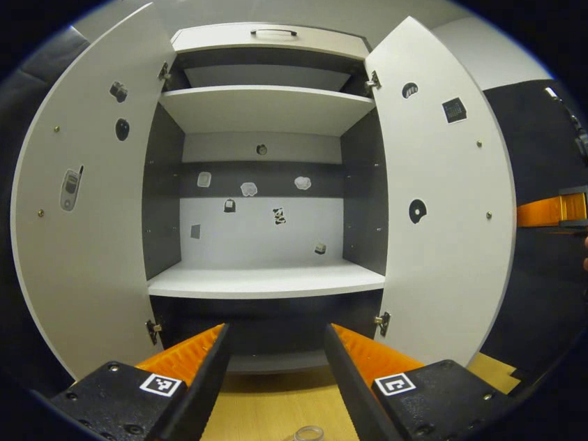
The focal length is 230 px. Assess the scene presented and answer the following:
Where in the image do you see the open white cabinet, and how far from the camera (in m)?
[265, 282], 0.402 m

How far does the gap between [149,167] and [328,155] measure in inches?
19.94

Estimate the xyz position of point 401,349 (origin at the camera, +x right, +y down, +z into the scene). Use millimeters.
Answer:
(197, 253, 299)

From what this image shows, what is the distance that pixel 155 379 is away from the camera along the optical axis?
0.055 metres

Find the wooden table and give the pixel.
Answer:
(258, 415)

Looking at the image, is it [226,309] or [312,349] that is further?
[226,309]

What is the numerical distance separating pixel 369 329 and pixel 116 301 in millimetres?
479

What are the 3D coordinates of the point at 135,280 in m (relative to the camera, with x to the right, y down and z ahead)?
(-0.255, 0.108, 0.282)

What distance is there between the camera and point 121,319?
8.52 inches

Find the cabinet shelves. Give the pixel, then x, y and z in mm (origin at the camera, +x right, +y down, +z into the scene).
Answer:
(265, 111), at (-67, -312, 500)

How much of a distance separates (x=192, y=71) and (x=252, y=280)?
2.141 ft

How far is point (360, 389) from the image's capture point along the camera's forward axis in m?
0.063

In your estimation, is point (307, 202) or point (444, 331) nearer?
point (444, 331)

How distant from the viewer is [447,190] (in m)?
0.252

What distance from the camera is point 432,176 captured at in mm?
281

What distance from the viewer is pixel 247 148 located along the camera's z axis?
24.25 inches

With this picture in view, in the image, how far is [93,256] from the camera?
182 mm

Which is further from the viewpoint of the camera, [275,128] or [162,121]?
[275,128]

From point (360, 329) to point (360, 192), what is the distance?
1.263 ft

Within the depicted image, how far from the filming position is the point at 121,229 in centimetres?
25.6
